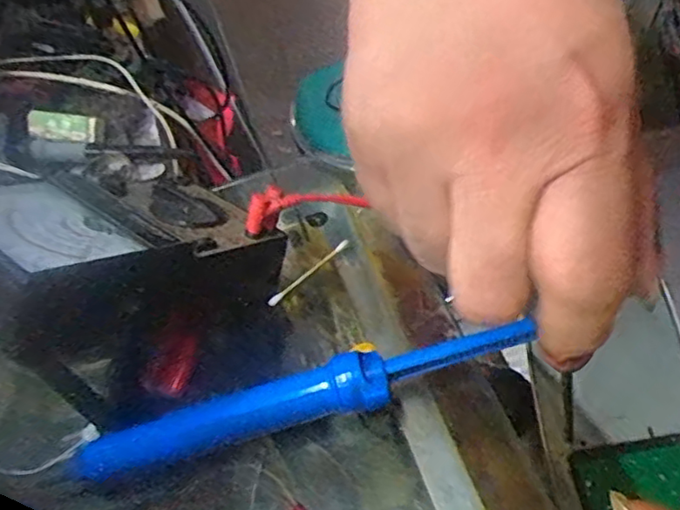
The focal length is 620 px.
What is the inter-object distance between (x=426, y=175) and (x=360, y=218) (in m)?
0.288

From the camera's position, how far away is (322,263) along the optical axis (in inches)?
17.51

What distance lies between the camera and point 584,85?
0.153 metres

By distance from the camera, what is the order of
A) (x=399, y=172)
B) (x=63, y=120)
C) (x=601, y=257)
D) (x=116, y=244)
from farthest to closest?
(x=63, y=120)
(x=116, y=244)
(x=399, y=172)
(x=601, y=257)

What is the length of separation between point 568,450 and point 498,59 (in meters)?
0.353

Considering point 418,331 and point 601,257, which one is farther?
point 418,331

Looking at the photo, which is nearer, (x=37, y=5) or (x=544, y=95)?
(x=544, y=95)

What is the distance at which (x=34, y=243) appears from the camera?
0.348 metres

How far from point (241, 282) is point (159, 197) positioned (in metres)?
0.079

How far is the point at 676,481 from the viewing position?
40.6 centimetres

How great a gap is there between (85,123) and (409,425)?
0.457 meters

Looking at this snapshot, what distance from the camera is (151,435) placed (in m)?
0.360

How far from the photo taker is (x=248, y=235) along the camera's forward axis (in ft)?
1.335

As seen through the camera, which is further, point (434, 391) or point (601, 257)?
point (434, 391)

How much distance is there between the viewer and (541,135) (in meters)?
0.155

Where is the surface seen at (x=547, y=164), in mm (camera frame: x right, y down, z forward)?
(53, -23, 154)

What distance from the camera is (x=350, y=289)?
43.6cm

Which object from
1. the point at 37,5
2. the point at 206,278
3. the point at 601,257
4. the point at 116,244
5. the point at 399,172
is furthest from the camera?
the point at 37,5

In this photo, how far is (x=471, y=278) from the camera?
169mm

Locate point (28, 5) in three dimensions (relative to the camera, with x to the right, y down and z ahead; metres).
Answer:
(-0.325, -0.266, 0.730)

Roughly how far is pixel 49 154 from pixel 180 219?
269 mm

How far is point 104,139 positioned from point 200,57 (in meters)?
0.381

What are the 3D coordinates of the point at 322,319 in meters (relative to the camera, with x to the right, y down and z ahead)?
(-0.010, 0.043, 0.425)
